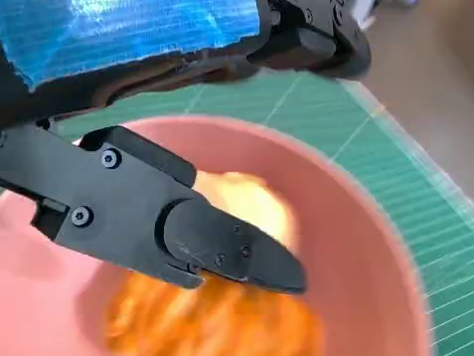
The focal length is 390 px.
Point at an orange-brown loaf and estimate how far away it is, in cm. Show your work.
Pixel: (214, 329)
Endpoints: (104, 325), (321, 325)
Span in pixels = 321 - 104 = 217 px
Real span: about 10.4 cm
Depth = focal length * real span / span in pixels = 390 * 10.4 / 217 = 18.7 cm
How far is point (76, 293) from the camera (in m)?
0.196
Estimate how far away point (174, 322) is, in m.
0.181
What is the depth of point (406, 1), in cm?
218.6
